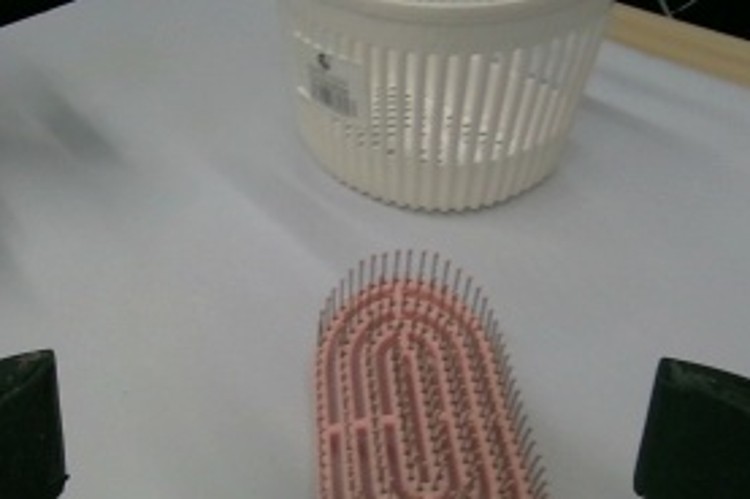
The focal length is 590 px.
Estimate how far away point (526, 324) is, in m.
0.244
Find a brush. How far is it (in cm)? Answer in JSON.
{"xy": [426, 418], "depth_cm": 20.6}
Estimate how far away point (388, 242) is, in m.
0.284
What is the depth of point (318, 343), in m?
0.236
